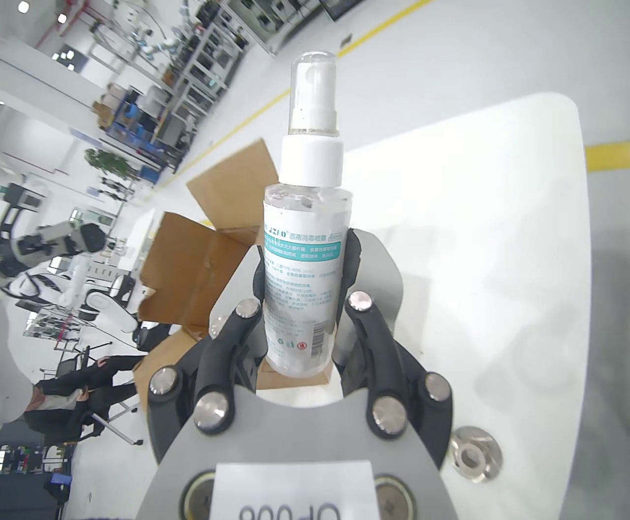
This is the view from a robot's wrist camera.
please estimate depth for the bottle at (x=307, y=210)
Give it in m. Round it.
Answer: Roughly 0.09m from the viewpoint.
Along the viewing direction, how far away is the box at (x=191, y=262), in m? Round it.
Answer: 0.52m, roughly.
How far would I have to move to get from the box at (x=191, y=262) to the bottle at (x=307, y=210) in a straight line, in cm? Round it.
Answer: About 51cm apart.
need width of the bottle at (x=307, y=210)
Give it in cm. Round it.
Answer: Close to 3cm.
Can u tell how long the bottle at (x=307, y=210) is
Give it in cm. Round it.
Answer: 14cm.
